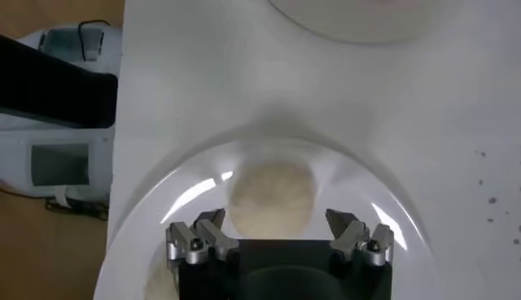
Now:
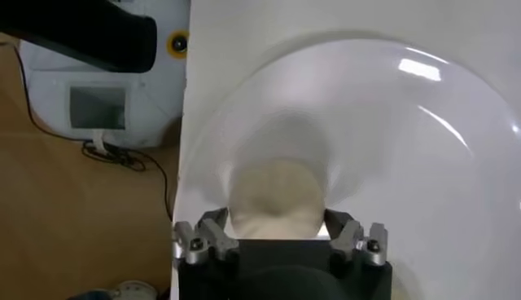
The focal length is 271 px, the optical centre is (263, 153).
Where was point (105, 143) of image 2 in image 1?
[68, 198]
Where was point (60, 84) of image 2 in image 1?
[21, 143]
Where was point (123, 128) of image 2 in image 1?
[87, 183]
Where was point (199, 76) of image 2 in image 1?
[123, 170]
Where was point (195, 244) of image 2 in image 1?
on the gripper
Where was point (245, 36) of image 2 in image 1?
[164, 131]
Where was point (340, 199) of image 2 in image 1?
hidden
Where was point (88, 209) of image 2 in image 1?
[54, 264]
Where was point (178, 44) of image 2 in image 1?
hidden
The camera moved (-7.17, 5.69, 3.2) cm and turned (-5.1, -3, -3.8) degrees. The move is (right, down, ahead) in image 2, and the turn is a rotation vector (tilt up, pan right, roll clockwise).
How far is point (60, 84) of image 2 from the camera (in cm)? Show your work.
Same point in image 1: (21, 143)
Lens distortion: small
Corrected for the turn = (21, 143) rotated by (5.1, 3, 3.8) degrees = (45, 105)
Shift in y = 105 − 84 = 21 px
Pixels from centre = 105 − 153 = -48 px
Depth = (focal length × move down − pixels from centre × move ahead) / shift = (271 × 5.69 − (-48) × 3.2) / 21 = (1541.99 − (-153.6)) / 21 = 1695.59 / 21 = 80.7 cm
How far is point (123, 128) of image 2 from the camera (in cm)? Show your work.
Same point in image 1: (87, 183)
Lens distortion: small
Corrected for the turn = (87, 183) rotated by (5.1, 3, 3.8) degrees = (106, 147)
Shift in y = 147 − 128 = 19 px
Pixels from centre = 147 − 153 = -6 px
Depth = (focal length × move down − pixels from centre × move ahead) / shift = (271 × 5.69 − (-6) × 3.2) / 19 = (1541.99 − (-19.2)) / 19 = 1561.19 / 19 = 82.2 cm
